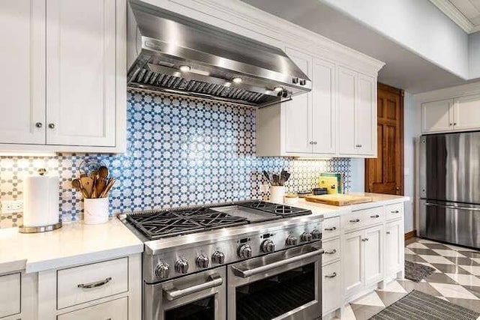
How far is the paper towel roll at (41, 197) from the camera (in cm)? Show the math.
Endpoints: (40, 174), (40, 226)
Real size ≈ 28.2 cm
Size in the image = 226 − 174 = 52 px
Focal length ≈ 270 px
Depth = focal length × real size / size in the image = 270 × 28.2 / 52 = 146.4 cm
